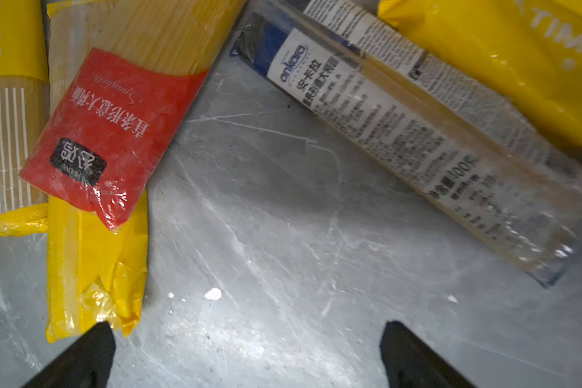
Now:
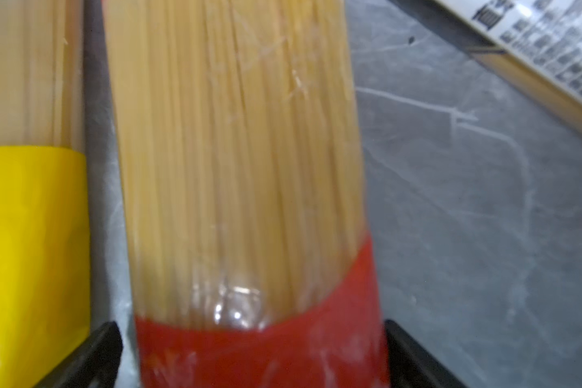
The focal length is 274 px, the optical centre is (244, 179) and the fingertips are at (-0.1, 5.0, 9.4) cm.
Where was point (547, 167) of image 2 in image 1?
[348, 163]
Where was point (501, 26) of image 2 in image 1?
[312, 106]
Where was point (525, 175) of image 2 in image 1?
[338, 168]
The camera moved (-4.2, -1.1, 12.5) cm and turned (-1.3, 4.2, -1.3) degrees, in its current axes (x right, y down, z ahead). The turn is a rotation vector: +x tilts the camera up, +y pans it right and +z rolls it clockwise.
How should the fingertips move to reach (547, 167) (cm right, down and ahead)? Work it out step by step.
Match in image 1: (348, 163)
Lens distortion: small
Corrected for the turn = (348, 163) rotated by (1.3, -4.2, 1.3) degrees = (326, 159)
Shift in x = 326 - 547 = -221 px
Pixels from centre = 326 - 244 = 82 px
Depth = (focal length * move right - pixels from centre * move ahead) / shift = (274 * (-4.2) - 82 * 12.5) / (-221) = (-1150.8 - 1025) / (-221) = -2175.8 / (-221) = 9.8 cm
Right of the camera = (x - centre x) * depth / focal length = (547 - 244) * 9.8 / 274 = 10.8 cm
Down from the camera = (y - centre y) * depth / focal length = (167 - 179) * 9.8 / 274 = -0.4 cm
From the fingertips = (right, down, depth) - fingertips = (10.8, -0.4, 9.8) - (-0.1, 5.0, 9.4) = (10.9, -5.4, 0.4) cm
Between the fingers? no
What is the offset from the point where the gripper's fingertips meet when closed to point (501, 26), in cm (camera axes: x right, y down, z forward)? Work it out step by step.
Match in image 1: (312, 106)
Lens distortion: small
Corrected for the turn = (312, 106) rotated by (1.3, -4.2, 1.3) degrees = (293, 102)
Shift in x = 293 - 501 = -208 px
Pixels from centre = 293 - 244 = 49 px
Depth = (focal length * move right - pixels from centre * move ahead) / shift = (274 * (-4.2) - 49 * 12.5) / (-208) = (-1150.8 - 612.5) / (-208) = -1763.3 / (-208) = 8.5 cm
Right of the camera ≈ 7.9 cm
Down from the camera ≈ -4.4 cm
From the fingertips = (right, down, depth) - fingertips = (7.9, -4.4, 8.5) - (-0.1, 5.0, 9.4) = (8.0, -9.4, -0.9) cm
Between the fingers? no
